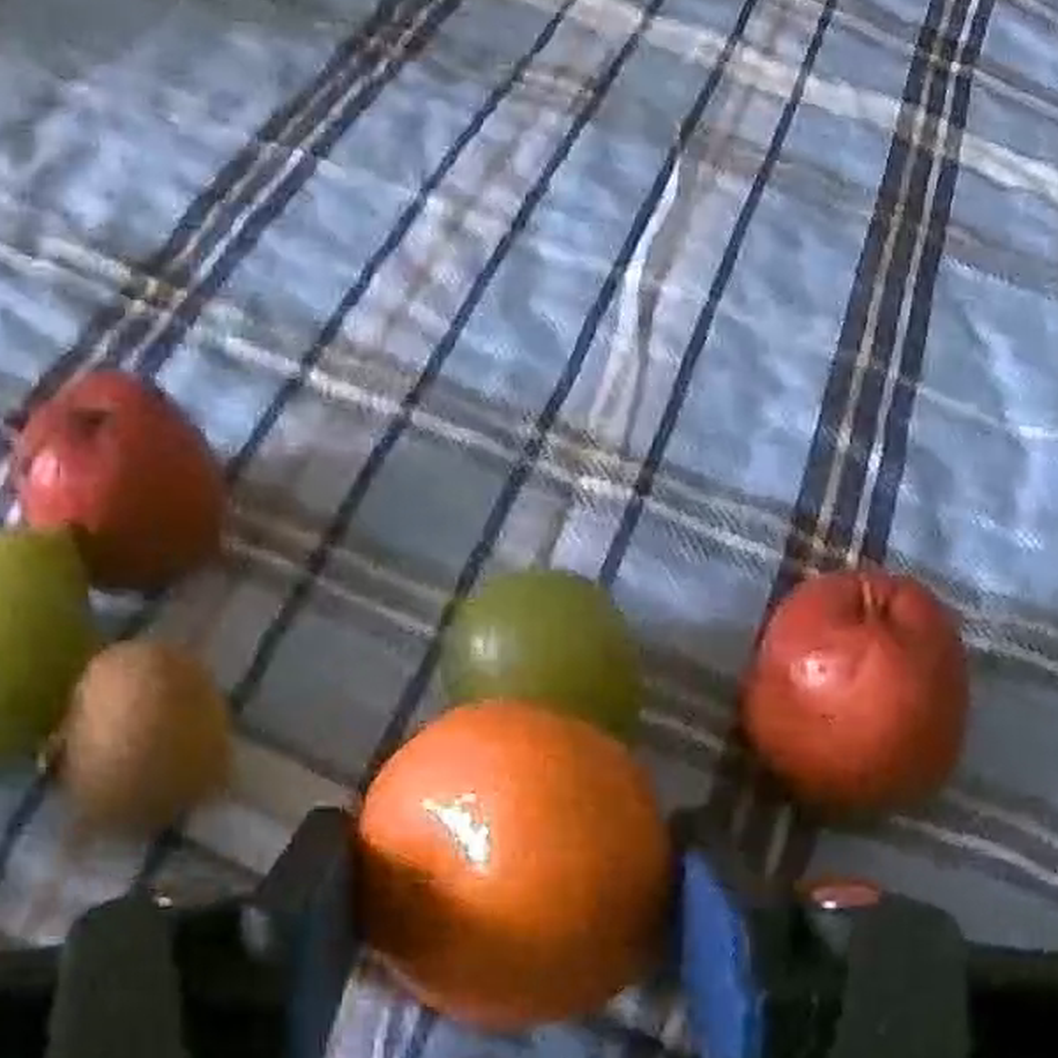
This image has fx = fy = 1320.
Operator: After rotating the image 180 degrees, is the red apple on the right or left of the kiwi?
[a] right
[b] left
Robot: b
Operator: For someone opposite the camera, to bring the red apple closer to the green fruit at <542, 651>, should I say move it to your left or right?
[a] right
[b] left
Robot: a
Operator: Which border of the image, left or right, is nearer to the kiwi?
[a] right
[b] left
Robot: b
